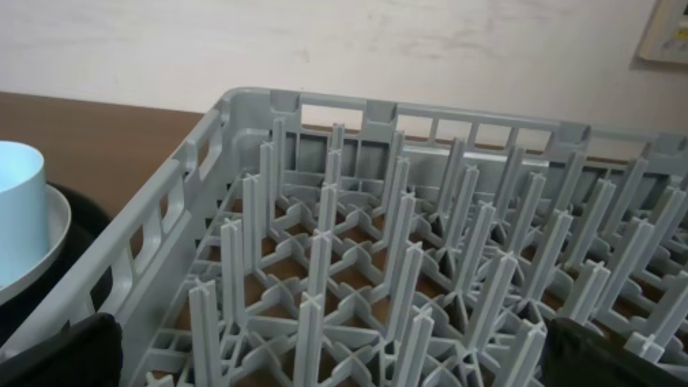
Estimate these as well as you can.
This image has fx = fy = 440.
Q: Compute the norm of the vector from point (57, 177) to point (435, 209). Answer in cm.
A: 38.9 cm
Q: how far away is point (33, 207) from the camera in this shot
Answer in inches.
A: 11.5 in
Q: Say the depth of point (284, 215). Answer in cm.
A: 39.8 cm
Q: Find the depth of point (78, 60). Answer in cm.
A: 59.7 cm
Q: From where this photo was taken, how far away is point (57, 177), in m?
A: 0.445 m
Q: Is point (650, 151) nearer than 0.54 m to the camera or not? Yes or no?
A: yes
